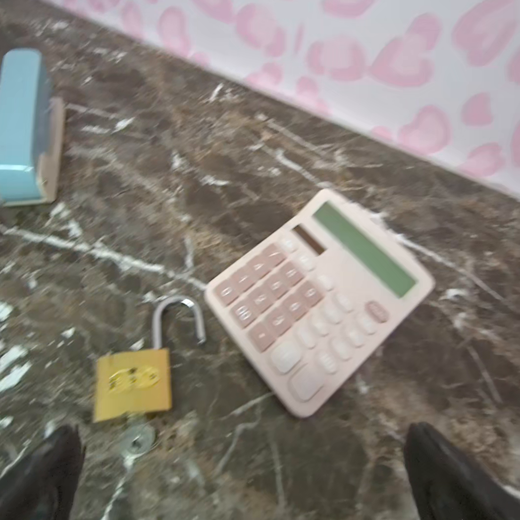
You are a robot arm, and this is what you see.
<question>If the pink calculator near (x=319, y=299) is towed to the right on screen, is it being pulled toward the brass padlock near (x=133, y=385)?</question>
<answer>No.</answer>
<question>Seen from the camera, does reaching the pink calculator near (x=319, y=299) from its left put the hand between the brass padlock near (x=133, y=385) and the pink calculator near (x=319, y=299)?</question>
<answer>Yes.</answer>
